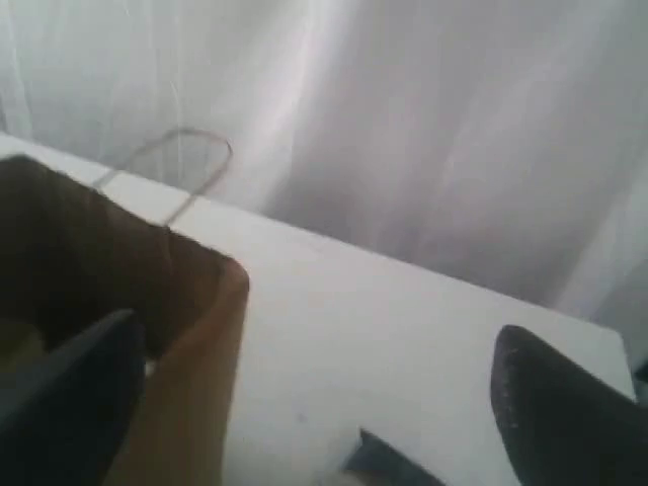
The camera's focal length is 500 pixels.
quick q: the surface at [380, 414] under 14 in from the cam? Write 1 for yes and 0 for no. 0
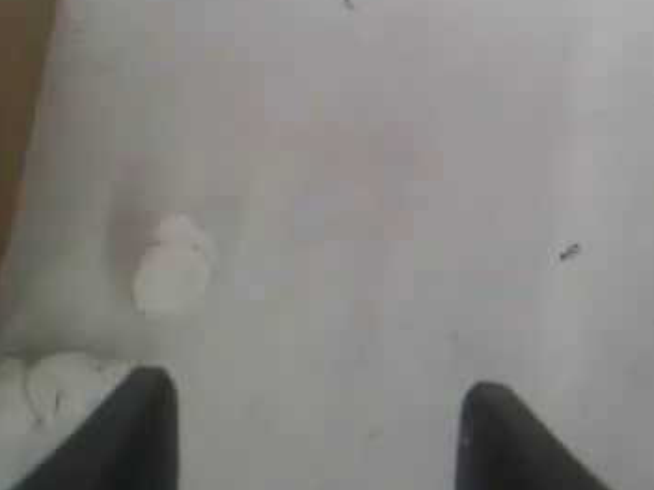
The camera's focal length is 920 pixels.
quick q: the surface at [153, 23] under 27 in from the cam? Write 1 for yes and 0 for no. 1
